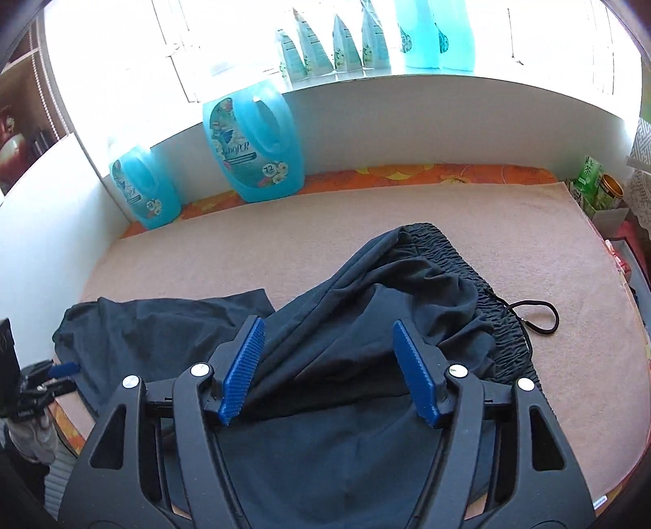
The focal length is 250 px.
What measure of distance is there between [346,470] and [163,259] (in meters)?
0.472

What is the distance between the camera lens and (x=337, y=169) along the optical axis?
0.485m

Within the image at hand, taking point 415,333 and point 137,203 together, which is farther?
point 137,203

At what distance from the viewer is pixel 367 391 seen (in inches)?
7.32

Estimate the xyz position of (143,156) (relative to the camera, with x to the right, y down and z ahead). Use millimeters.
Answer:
(-426, -232, 434)

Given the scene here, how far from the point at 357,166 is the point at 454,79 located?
26.1 cm

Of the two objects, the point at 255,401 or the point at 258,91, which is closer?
the point at 255,401

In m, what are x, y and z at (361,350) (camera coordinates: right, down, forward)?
(0.028, 0.075, 0.190)

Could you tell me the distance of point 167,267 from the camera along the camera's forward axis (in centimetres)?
40.4

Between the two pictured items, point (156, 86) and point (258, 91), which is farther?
point (156, 86)

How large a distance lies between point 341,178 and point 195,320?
0.353 m

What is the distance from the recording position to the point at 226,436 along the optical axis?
0.189 m

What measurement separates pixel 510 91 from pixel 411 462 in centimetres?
55.1

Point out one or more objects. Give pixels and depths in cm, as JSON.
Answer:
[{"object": "windowsill", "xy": [434, 73], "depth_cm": 31.3}]

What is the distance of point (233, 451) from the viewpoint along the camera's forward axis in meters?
0.176

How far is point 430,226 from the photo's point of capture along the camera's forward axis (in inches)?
11.16

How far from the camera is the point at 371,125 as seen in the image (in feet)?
1.326

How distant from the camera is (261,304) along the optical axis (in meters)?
0.281
